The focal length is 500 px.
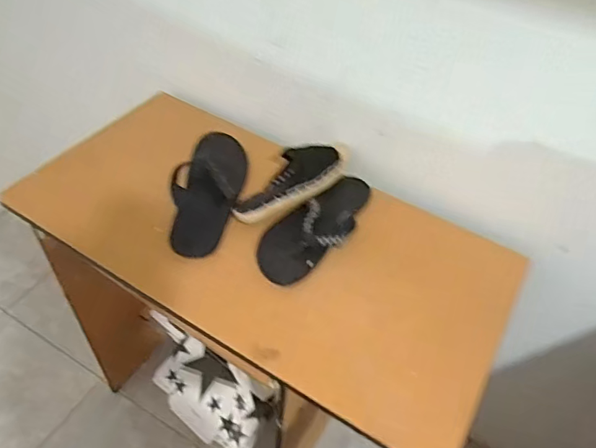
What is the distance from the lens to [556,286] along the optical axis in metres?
0.85

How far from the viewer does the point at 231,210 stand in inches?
32.30

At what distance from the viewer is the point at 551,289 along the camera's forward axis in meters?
0.86

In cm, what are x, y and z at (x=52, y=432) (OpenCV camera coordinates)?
(-65.5, 55.4, 132.2)

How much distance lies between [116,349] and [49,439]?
315 mm

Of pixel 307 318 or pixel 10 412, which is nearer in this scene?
pixel 307 318

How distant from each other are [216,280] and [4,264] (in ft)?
3.79

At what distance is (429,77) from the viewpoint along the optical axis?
32.83 inches

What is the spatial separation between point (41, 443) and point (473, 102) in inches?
52.35

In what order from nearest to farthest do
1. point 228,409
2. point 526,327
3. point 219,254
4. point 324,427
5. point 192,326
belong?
point 192,326
point 219,254
point 526,327
point 228,409
point 324,427

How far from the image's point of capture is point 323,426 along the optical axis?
4.248 feet

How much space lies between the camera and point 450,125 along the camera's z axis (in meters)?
0.85

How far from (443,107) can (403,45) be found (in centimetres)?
12.2

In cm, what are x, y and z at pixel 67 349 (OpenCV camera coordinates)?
(-67.3, 36.5, 145.0)

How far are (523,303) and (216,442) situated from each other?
0.71 m

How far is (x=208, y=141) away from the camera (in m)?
0.94

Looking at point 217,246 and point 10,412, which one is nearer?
point 217,246

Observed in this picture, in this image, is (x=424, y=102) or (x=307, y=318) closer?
(x=307, y=318)

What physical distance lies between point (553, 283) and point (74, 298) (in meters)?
0.93

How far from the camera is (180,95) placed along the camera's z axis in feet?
4.24

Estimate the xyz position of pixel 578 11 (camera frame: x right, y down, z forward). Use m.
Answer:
(0.399, -0.302, 0.705)

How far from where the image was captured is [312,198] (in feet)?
2.74

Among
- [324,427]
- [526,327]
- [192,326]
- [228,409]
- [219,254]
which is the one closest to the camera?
[192,326]
